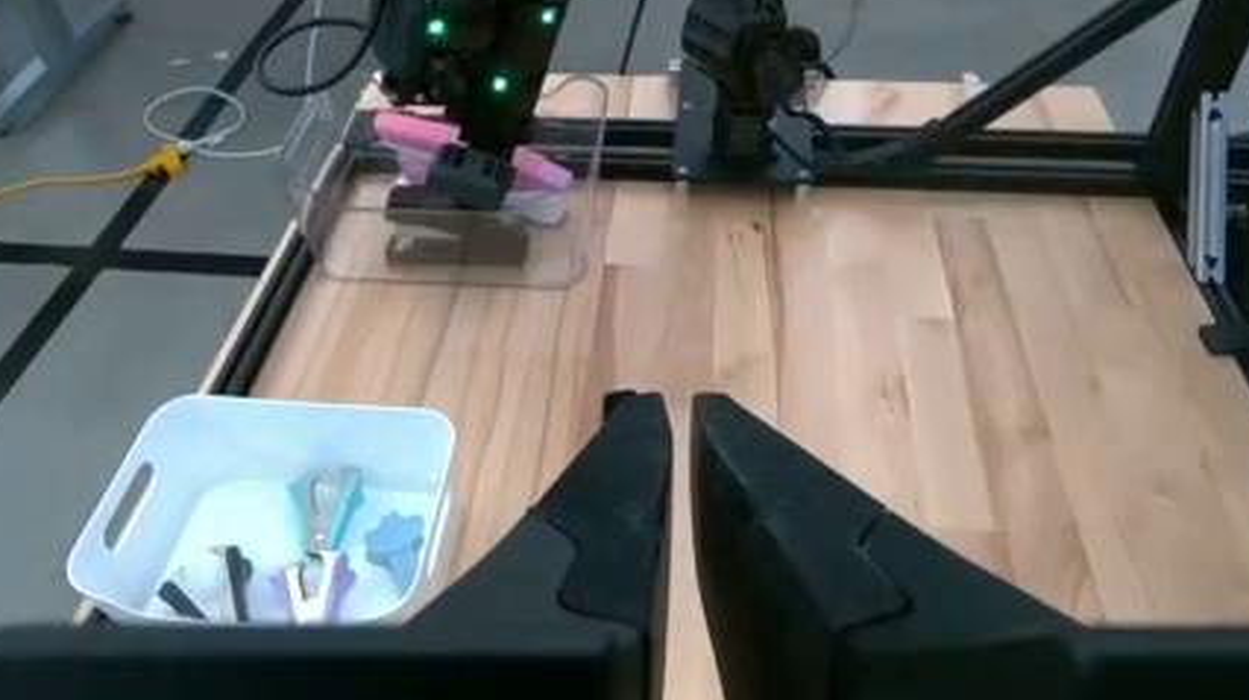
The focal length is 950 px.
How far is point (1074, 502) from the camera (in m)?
0.606
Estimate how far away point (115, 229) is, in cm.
226.4
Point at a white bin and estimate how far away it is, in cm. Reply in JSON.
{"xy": [133, 519], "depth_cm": 56.9}
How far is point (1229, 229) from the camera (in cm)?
82.7
